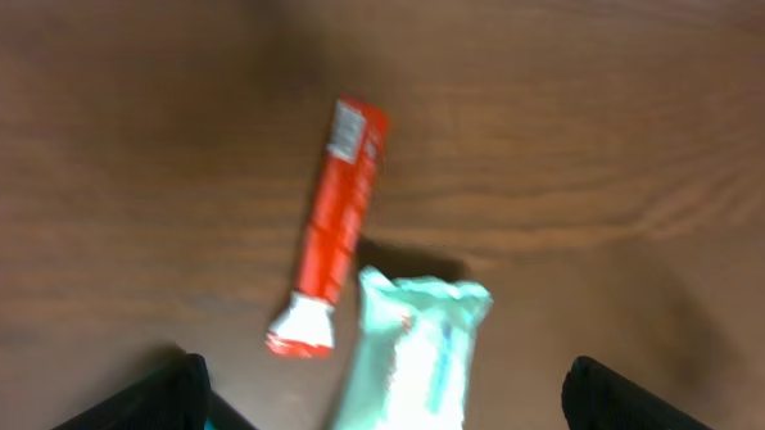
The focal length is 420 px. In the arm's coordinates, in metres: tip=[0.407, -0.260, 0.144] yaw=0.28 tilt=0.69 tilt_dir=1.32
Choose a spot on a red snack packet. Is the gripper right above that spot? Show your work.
Red snack packet: at (299, 334)
Spot straight below the gripper: (282, 323)
Offset right in the image: about 0.010 m
Offset up in the image: about -0.006 m
Image right, in the arm's axes = (cos(yaw), sin(yaw)) = (cos(0.28), sin(0.28)) = (0.961, 0.276)
Image up, in the arm's axes = (-sin(yaw), cos(yaw)) = (-0.276, 0.961)
Move = offset right * image right + offset up * image up = 0.010 * (0.961, 0.276) + (-0.006) * (-0.276, 0.961) = (0.011, -0.003) m
Goal = tip + move = (0.407, -0.260) + (0.011, -0.003) = (0.418, -0.263) m
Distance to move = sqrt(0.011^2 + (-0.003)^2) = 0.011 m
Lined up (within 0.02 m)? 0.011 < 0.02, so yes
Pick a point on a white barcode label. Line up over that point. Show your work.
White barcode label: at (348, 122)
Spot straight below the gripper: (282, 323)
Offset right in the image: about 0.034 m
Offset up in the image: about 0.115 m
Image right, in the arm's axes = (cos(yaw), sin(yaw)) = (cos(0.28), sin(0.28)) = (0.961, 0.276)
Image up, in the arm's axes = (-sin(yaw), cos(yaw)) = (-0.276, 0.961)
Move = offset right * image right + offset up * image up = 0.034 * (0.961, 0.276) + 0.115 * (-0.276, 0.961) = (0.001, 0.120) m
Goal = tip + move = (0.407, -0.260) + (0.001, 0.120) = (0.408, -0.140) m
Distance to move = sqrt(0.001^2 + 0.120^2) = 0.120 m
Lined up to begin with (within 0.02 m)? 0.120 >= 0.02, so no
